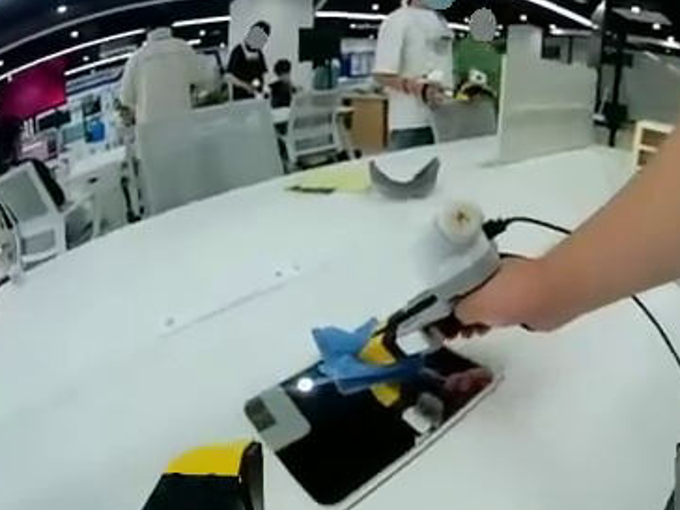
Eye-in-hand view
the spot at pixel [443, 456] distance to camera - 31.2 cm.
more remote of the spot at pixel [466, 215] and the spot at pixel [241, 210] - The spot at pixel [241, 210].
depth at the spot at pixel [243, 49] - 374.5 cm.
the spot at pixel [596, 380] observed depth - 35.0 cm.
